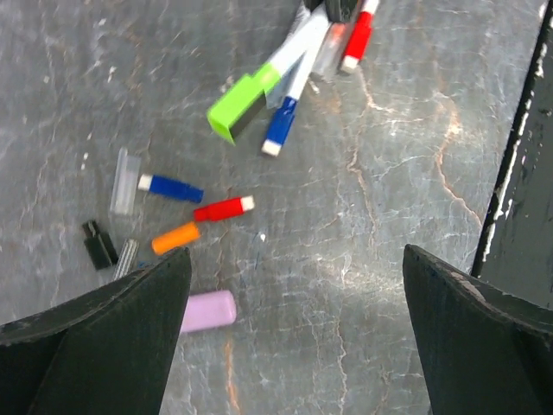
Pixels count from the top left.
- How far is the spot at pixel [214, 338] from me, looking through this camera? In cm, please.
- Approximately 27.3 cm.
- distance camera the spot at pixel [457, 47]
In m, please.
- Approximately 0.262 m.
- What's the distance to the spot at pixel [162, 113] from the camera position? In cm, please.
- Approximately 26.0 cm.
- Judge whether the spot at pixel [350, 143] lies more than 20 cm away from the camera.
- Yes.
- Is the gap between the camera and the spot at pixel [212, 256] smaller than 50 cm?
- Yes.
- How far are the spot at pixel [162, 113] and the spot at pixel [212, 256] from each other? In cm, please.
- Approximately 10.4 cm.
